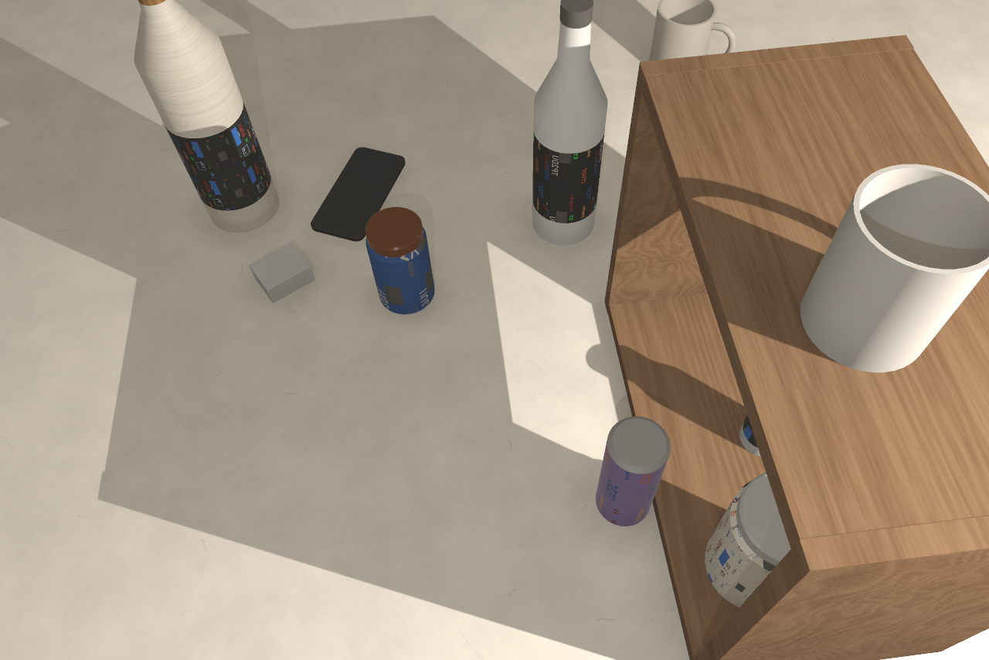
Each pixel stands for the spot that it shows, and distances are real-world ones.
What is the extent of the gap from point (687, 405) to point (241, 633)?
479 mm

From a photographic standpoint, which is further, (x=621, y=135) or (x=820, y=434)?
(x=621, y=135)

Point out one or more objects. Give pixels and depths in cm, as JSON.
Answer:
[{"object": "mug", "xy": [686, 35], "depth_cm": 104.9}, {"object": "can", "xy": [631, 470], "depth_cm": 65.4}]

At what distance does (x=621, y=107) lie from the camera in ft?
3.56

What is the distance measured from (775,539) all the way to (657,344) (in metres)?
0.29

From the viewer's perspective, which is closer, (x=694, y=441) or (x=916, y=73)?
(x=916, y=73)

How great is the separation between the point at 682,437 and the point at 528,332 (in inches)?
8.07

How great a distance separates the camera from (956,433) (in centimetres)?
45.0

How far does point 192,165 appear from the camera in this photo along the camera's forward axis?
0.89 meters

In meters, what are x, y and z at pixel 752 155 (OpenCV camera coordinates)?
(0.186, -0.126, 0.574)

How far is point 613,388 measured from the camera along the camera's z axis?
0.85 meters

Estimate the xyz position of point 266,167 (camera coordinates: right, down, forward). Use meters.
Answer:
(-0.275, -0.196, 0.957)

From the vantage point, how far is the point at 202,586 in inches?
29.29

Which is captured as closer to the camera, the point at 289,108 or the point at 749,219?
the point at 749,219

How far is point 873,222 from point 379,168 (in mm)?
683

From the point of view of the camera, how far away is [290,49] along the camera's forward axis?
3.857ft

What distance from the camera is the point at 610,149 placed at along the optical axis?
3.417 ft

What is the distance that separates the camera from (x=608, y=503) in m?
0.73
